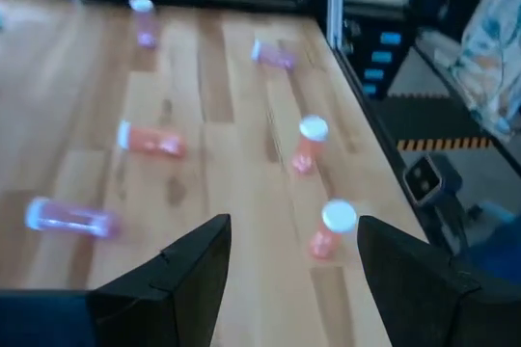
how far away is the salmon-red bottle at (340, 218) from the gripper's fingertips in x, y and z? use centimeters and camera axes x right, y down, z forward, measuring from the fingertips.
(4.4, 1.4, 13.8)

